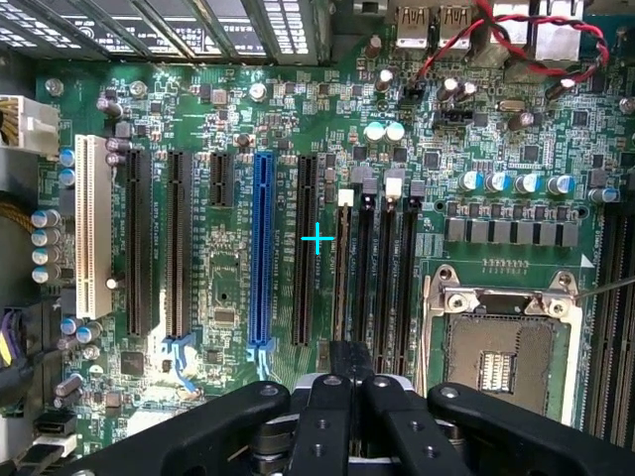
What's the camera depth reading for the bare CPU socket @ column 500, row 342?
about 18.7 centimeters
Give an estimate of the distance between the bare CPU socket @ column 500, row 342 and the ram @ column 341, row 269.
about 8.5 centimeters
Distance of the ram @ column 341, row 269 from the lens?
about 18.6 centimeters
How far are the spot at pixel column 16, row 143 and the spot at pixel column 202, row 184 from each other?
about 7.9 centimeters
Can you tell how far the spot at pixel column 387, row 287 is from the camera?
about 18.7 centimeters
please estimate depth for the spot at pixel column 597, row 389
about 18.6 centimeters
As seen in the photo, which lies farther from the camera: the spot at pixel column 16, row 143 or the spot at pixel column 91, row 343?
the spot at pixel column 91, row 343
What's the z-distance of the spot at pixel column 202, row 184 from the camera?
about 18.9 centimeters
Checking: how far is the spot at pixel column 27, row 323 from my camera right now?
about 17.5 centimeters
